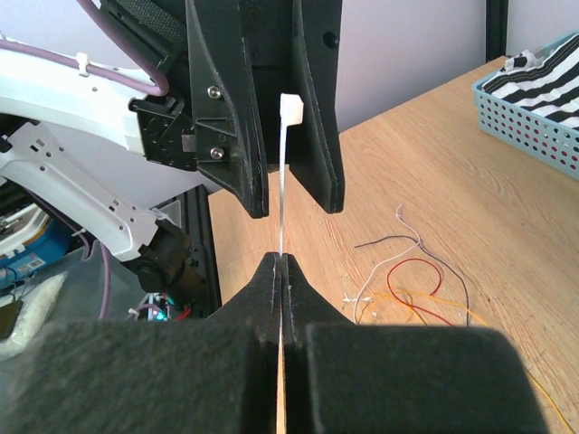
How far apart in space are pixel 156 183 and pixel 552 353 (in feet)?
2.468

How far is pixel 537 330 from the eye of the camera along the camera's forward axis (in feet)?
1.244

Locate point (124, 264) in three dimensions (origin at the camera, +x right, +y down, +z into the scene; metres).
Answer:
(-0.229, 0.062, 0.484)

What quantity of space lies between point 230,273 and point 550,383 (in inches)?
17.72

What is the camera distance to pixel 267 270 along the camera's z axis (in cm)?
11.8

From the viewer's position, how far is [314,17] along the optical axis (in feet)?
0.511

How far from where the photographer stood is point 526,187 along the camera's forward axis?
506mm

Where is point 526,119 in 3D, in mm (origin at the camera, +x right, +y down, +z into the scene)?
(337, -143, 504)

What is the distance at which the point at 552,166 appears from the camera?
0.510 metres

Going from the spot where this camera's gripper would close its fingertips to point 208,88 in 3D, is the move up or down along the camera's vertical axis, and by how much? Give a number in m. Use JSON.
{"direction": "up", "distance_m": 0.079}

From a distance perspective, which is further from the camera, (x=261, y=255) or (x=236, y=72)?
(x=261, y=255)

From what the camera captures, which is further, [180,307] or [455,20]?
[455,20]

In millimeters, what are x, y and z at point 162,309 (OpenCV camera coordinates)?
(-204, 143, 559)

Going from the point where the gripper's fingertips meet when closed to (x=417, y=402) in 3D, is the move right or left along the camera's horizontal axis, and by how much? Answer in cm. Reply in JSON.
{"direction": "right", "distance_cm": 1.6}

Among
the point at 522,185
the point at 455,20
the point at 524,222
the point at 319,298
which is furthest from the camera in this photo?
the point at 455,20

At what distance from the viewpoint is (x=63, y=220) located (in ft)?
2.429

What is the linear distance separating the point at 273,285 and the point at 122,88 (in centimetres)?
26.4

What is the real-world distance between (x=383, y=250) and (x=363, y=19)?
0.482 metres

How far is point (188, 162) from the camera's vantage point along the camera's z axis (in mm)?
304

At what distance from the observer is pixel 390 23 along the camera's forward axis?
2.369ft

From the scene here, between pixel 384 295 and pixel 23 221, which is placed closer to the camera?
pixel 384 295

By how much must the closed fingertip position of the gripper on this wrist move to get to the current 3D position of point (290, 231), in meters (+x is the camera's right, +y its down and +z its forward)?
(0.004, 0.002, 0.475)

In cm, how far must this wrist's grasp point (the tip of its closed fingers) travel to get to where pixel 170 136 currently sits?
19.0

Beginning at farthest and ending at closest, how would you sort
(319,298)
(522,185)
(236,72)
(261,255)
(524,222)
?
(261,255) → (522,185) → (524,222) → (236,72) → (319,298)

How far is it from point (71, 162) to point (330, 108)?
0.387 meters

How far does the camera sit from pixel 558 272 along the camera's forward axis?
41.1cm

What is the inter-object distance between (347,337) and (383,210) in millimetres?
563
